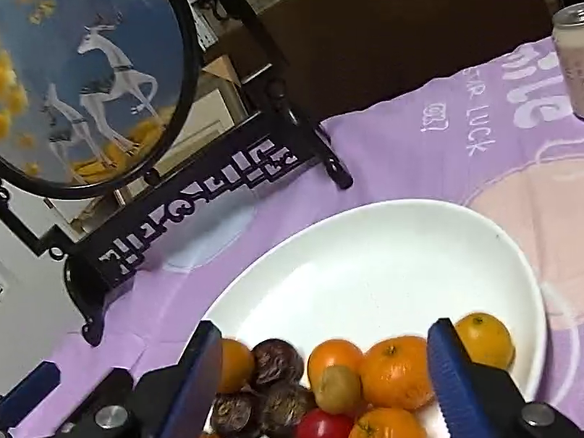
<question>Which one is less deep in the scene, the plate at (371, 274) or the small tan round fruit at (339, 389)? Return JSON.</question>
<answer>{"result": "small tan round fruit"}</answer>
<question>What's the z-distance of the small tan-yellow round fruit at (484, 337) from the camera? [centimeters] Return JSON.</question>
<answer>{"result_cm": 20}</answer>
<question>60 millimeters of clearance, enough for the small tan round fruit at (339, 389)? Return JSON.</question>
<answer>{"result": true}</answer>
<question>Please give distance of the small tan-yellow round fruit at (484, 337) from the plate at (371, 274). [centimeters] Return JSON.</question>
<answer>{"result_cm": 14}</answer>
